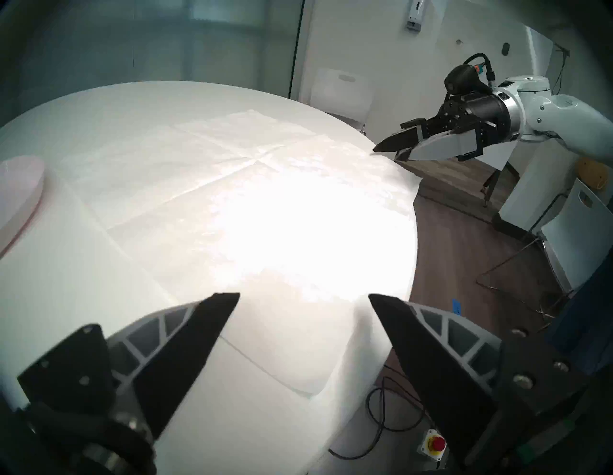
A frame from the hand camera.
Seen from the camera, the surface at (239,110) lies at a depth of 42 cm.
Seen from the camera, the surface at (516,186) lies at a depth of 170 cm.
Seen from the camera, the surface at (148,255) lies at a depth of 13 cm.
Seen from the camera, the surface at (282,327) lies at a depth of 12 cm.
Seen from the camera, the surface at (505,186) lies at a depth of 284 cm.
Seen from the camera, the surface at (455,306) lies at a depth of 111 cm.
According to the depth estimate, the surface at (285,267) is 15 cm from the camera.
